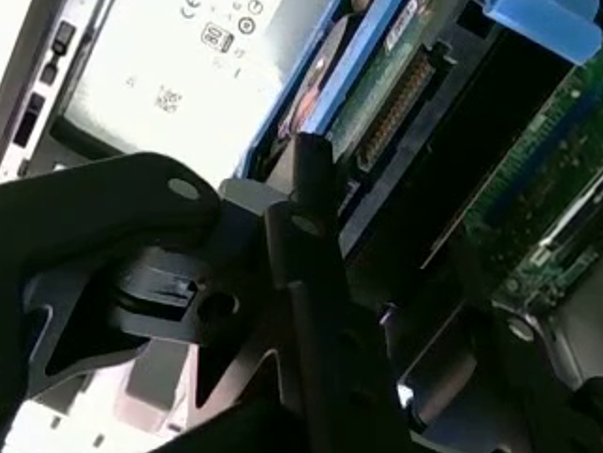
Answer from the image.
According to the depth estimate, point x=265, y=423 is 83mm from the camera.
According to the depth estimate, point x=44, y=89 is 308mm from the camera.
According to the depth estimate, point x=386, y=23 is 154mm from the camera.
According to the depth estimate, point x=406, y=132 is 133mm from the camera.
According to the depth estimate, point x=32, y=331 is 93mm from the camera.
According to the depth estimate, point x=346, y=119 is 155mm from the camera.
